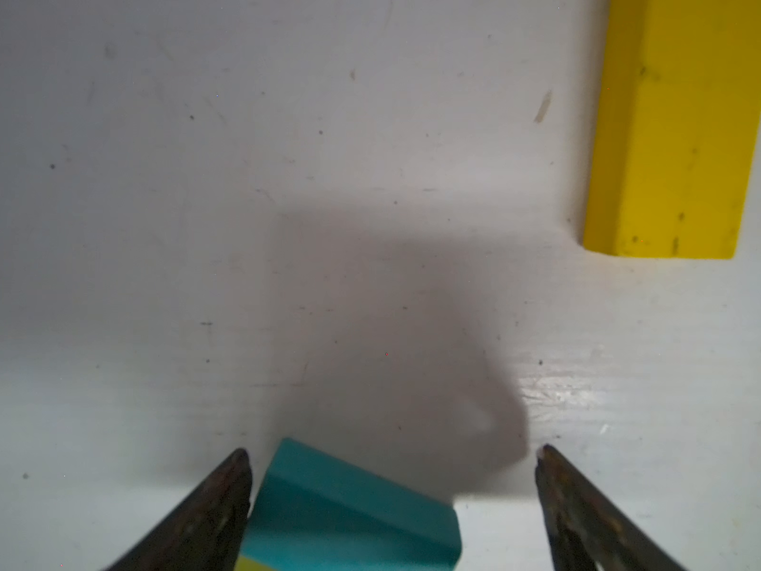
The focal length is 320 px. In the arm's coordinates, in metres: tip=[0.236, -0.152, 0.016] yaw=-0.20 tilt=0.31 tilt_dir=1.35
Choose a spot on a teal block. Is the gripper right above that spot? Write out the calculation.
Teal block: pixel (350, 508)
Going straight down, the gripper lands at: (389, 445)
Gap right in the image ≈ -0.011 m
Gap up in the image ≈ -0.008 m
Image right, in the arm's axes = (cos(yaw), sin(yaw)) = (cos(-0.20), sin(-0.20)) = (0.980, -0.199)
Image up, in the arm's axes = (-sin(yaw), cos(yaw)) = (0.199, 0.980)
Move = gap right × image right + gap up × image up = -0.011 × (0.980, -0.199) + (-0.008) × (0.199, 0.980) = (-0.012, -0.006) m
Goal = tip + move = (0.236, -0.152) + (-0.012, -0.006) = (0.224, -0.158) m
Length of the move = √((-0.012)² + (-0.006)²) = 0.013 m
Lined up (within 0.02 m)? 0.013 < 0.02, so yes
